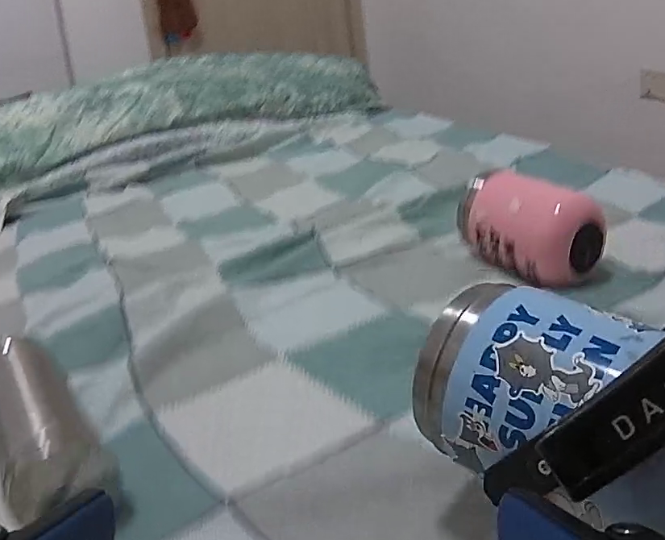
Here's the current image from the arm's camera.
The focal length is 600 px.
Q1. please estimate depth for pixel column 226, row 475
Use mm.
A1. roughly 304 millimetres

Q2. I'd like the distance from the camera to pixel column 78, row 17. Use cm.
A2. roughly 184.0 centimetres

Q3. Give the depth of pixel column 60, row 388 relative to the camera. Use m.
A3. roughly 0.333 metres

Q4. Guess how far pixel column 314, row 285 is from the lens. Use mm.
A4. roughly 508 millimetres

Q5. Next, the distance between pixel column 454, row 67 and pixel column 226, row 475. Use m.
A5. roughly 2.106 metres

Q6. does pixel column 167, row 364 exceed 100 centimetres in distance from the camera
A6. no

